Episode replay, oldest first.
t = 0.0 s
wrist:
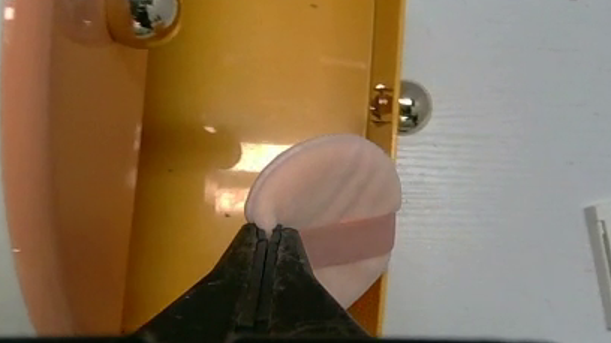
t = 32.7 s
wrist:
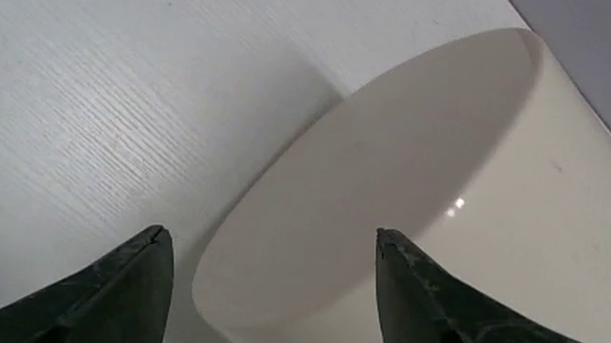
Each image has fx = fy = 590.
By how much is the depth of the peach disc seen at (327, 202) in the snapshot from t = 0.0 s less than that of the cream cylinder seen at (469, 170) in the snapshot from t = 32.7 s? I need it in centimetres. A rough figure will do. 8 cm
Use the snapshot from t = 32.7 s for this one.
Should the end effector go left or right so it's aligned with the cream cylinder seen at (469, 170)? right
